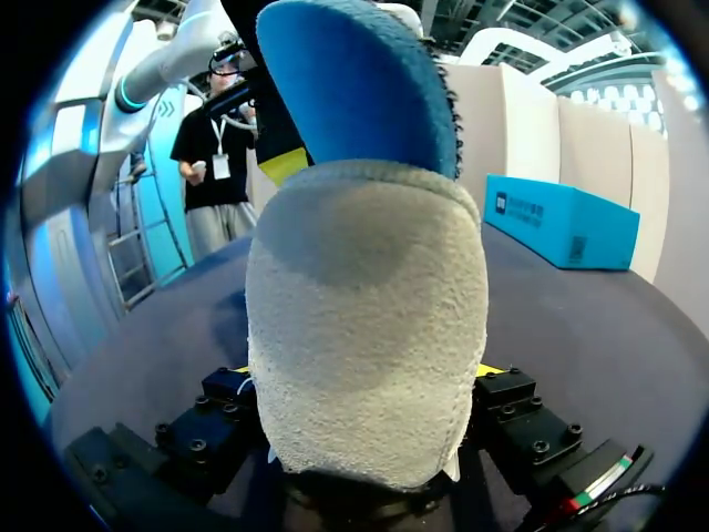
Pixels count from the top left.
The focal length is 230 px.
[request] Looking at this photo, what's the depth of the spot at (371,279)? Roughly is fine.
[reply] The spot at (371,279) lies at roughly 53 millimetres from the camera.
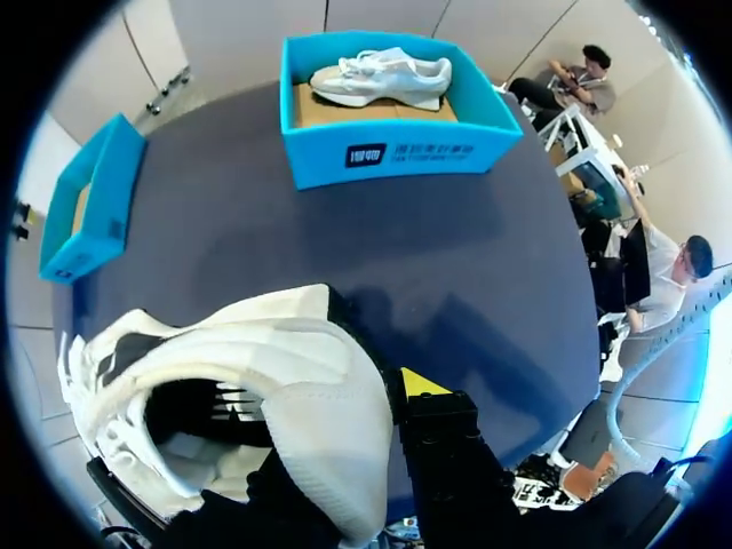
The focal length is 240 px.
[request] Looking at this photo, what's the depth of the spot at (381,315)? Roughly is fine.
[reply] The spot at (381,315) lies at roughly 359 millimetres from the camera.
